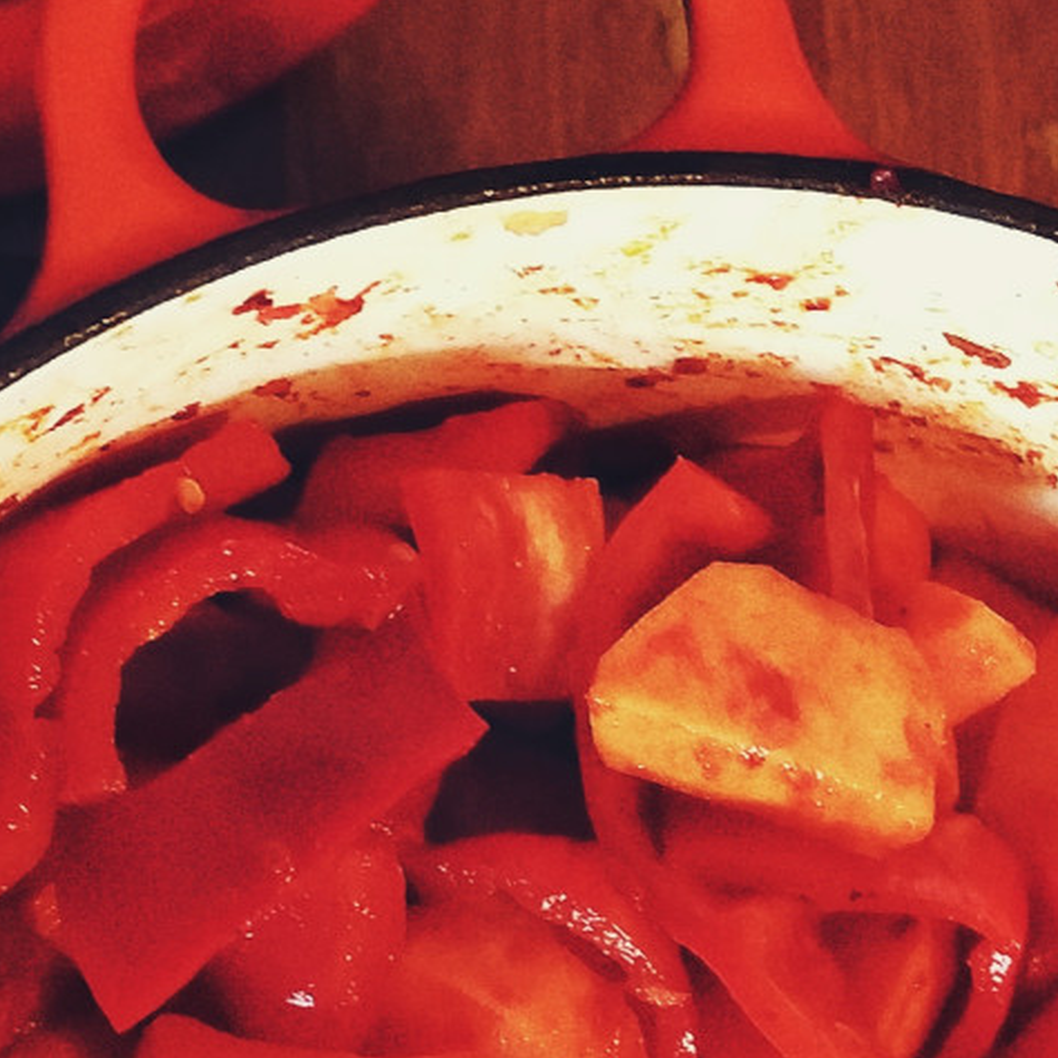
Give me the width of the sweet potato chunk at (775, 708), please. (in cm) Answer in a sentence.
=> It's about 2.2 centimeters across.
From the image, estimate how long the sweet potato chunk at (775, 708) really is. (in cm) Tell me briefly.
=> Estimated 3.4 centimeters.
